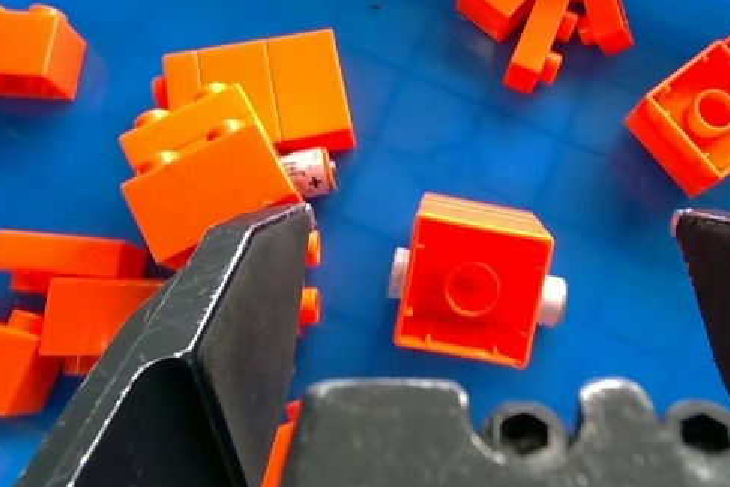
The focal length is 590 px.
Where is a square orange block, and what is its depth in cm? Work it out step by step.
Location: (473, 280)
Edges: (407, 268), (540, 292)
Size in pixels = sqrt((540 - 407)**2 + (292 - 268)**2) = 135 px
True size ~ 3.0 cm
Distance from the camera = focal length * true size / size in pixels = 590 * 3.0 / 135 = 13.1 cm
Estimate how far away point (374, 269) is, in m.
0.161
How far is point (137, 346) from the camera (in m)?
0.061
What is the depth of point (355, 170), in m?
0.168
